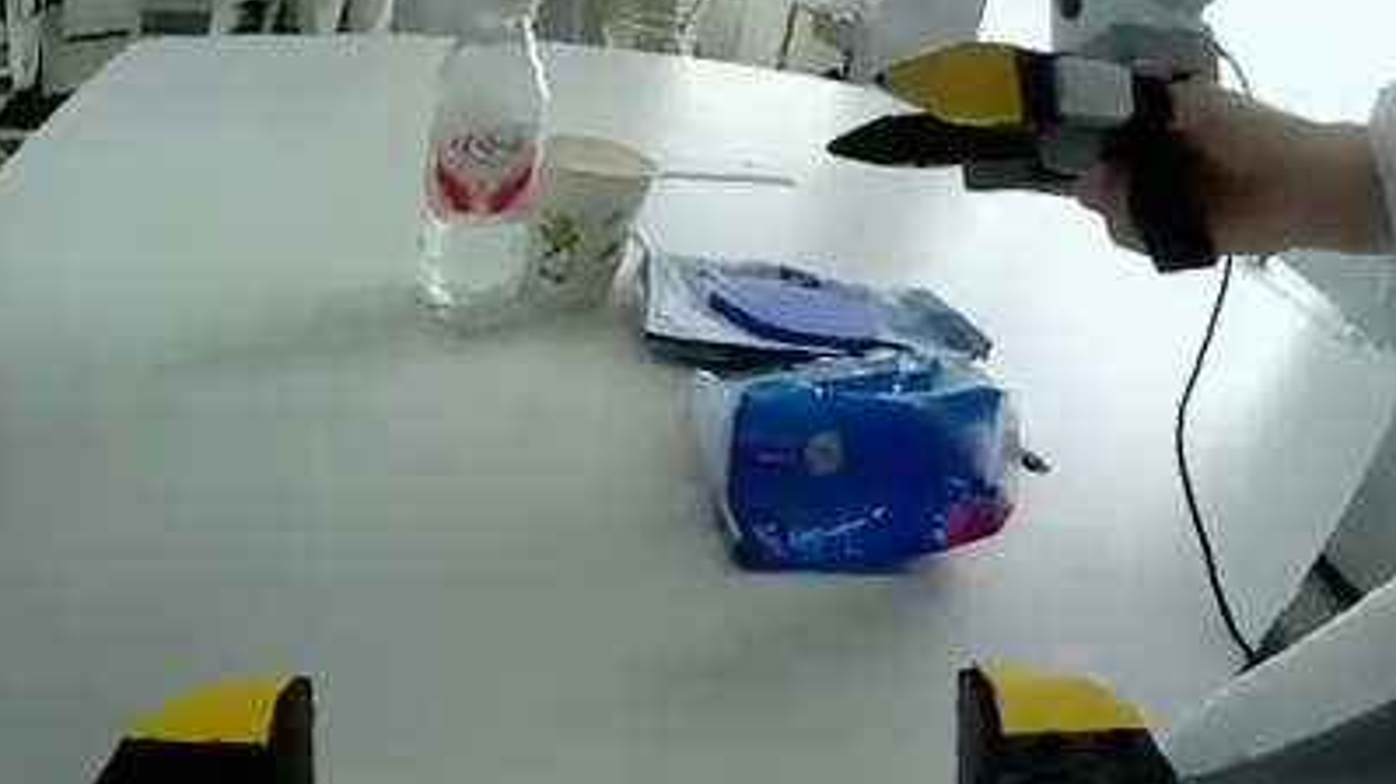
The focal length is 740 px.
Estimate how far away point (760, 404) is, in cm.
29.0
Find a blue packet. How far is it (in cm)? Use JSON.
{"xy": [872, 460], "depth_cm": 30.1}
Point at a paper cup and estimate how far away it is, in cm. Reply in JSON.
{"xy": [593, 187], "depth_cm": 37.3}
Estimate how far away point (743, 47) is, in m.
3.735
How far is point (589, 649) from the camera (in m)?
0.232
